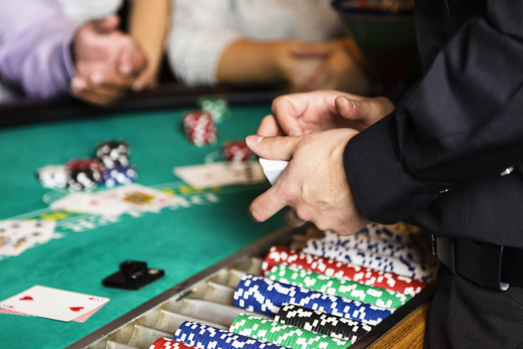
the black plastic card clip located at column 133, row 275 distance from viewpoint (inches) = 34.2
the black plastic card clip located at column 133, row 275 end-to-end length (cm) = 7.0
